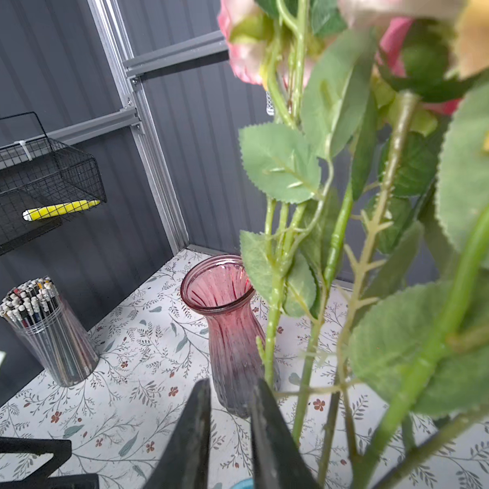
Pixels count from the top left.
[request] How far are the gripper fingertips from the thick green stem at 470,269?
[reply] 3.1 in, roughly.
